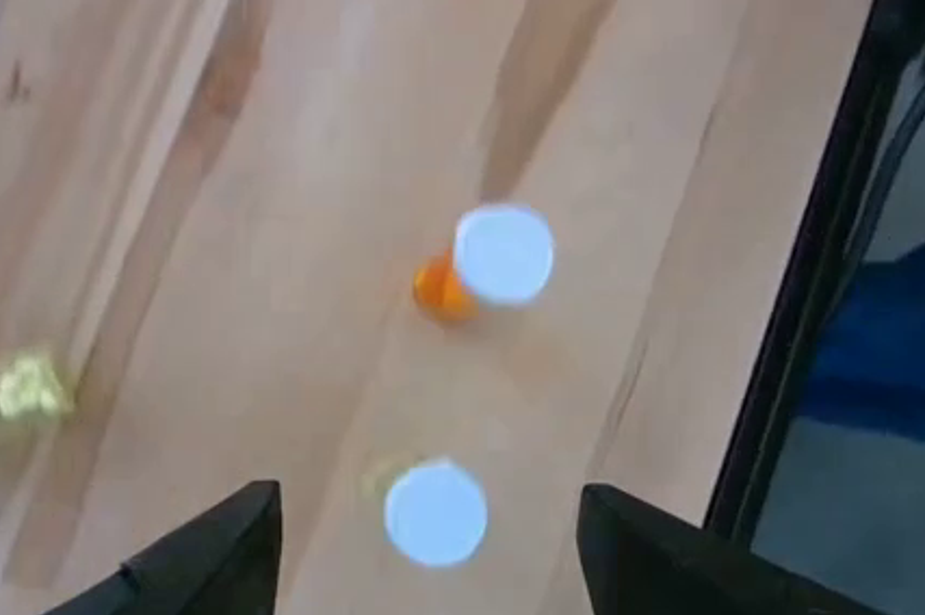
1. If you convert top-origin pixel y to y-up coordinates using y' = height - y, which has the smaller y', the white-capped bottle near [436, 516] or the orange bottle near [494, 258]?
The white-capped bottle
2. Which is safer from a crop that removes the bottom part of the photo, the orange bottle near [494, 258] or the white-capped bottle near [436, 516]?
The orange bottle
